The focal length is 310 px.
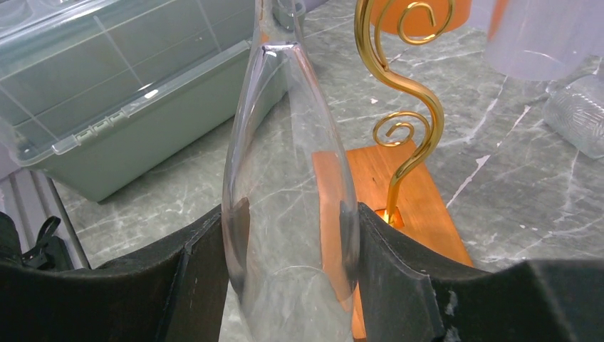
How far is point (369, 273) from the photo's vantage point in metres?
0.11

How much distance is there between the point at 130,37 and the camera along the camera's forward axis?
1.131 feet

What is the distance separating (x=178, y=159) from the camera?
464 millimetres

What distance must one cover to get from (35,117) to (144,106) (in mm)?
105

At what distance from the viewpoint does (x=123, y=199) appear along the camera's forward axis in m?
0.43

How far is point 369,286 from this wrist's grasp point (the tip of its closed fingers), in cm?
5.5

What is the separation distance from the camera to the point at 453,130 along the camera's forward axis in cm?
41.2

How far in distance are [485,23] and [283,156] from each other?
0.61 meters

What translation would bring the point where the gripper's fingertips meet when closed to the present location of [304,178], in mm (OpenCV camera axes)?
(5, -16, -42)

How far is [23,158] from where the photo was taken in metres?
0.34

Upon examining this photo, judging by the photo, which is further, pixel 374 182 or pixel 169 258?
pixel 374 182

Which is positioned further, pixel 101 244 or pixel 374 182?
pixel 101 244

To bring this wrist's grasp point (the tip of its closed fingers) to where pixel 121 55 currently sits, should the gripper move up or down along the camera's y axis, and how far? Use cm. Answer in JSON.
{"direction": "up", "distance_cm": 14.7}

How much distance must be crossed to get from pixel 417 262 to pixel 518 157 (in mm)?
371

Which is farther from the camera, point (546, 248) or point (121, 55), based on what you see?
point (121, 55)

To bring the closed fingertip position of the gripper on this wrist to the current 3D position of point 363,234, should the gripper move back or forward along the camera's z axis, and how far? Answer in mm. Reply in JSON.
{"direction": "back", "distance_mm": 34}

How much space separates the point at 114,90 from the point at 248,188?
13.34 inches

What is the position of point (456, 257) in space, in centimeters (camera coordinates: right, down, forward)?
(13.9, 8.2, 28.7)

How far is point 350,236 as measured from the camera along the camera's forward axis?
0.12 metres

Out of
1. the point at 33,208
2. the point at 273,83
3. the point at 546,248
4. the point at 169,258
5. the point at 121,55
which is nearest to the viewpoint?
the point at 169,258

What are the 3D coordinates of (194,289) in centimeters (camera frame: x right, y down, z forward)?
(-3.3, 3.5, 8.9)

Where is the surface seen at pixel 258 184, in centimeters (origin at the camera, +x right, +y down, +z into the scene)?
(-1.7, 0.5, 10.7)

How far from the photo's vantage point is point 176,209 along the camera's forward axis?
1.327ft

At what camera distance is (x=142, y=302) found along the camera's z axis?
61mm

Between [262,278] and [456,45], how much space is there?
0.56 metres

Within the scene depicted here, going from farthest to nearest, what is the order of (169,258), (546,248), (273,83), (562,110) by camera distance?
(562,110)
(546,248)
(273,83)
(169,258)

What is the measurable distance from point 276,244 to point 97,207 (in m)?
0.43
